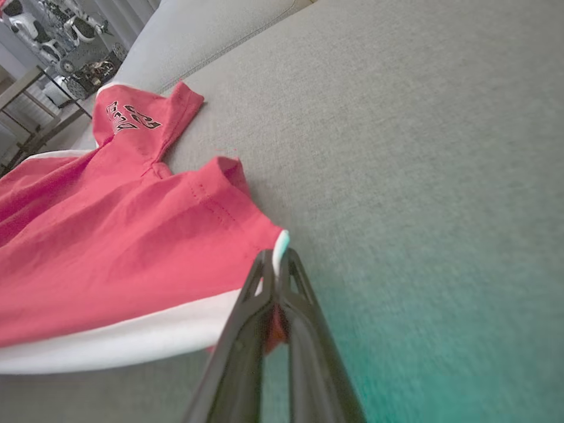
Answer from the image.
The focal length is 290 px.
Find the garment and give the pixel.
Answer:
[91, 258]
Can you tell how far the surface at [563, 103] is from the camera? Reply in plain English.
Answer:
Roughly 0.134m from the viewpoint.
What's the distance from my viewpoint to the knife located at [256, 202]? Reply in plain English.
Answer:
I can't see the knife here.
